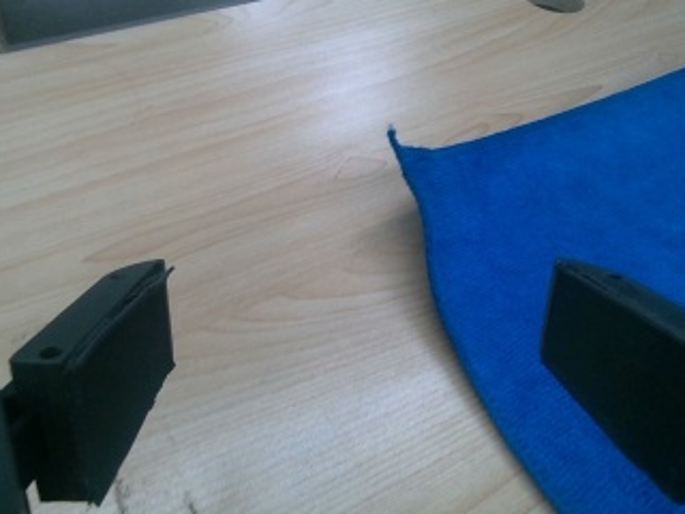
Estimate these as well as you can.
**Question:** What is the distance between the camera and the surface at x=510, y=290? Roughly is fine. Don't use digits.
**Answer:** Twenty-one centimetres

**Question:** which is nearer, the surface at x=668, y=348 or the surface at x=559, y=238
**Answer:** The surface at x=668, y=348

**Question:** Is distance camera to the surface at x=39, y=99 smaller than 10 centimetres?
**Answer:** No

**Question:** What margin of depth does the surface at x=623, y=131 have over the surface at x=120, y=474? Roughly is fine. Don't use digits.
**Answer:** Thirteen centimetres

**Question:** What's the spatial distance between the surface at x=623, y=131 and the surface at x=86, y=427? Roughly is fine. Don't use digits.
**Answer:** Thirty-one centimetres

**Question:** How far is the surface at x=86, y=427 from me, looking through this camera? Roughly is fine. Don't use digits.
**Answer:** Six centimetres

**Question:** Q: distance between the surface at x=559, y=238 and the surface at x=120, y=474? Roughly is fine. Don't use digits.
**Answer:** Twenty-one centimetres

